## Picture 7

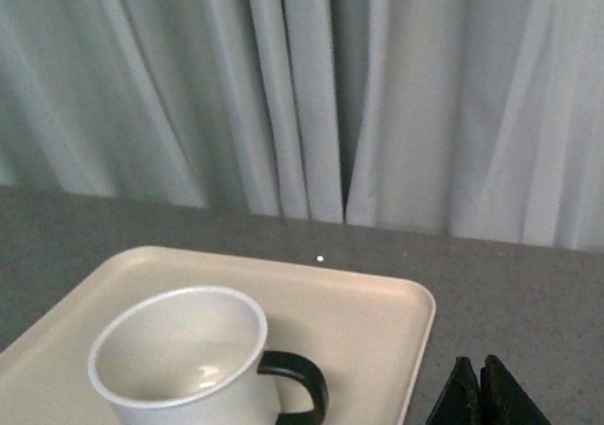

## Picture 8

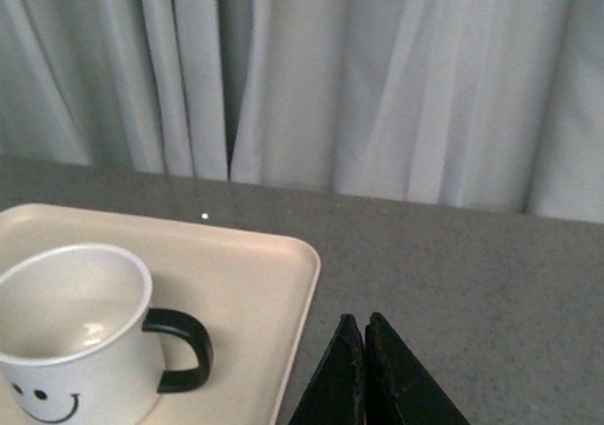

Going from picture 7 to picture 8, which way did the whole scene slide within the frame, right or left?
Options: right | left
left
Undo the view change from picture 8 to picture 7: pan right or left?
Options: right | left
right
